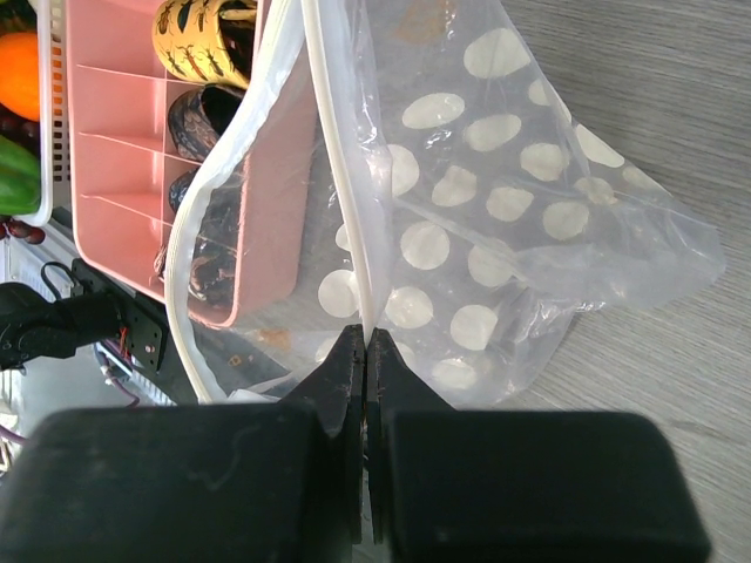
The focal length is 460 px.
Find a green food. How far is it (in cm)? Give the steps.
Location: (19, 164)
Edges: (20, 147), (20, 214)
Size in pixels = 214 - 147 = 67 px
True size ≈ 6.2 cm
Depth = focal length · true size / size in pixels = 460 · 6.2 / 67 = 42.6 cm
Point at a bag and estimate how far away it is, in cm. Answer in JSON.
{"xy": [403, 182], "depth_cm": 33.7}
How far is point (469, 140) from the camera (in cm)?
32.7
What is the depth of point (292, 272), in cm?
42.9
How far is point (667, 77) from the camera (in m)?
0.253
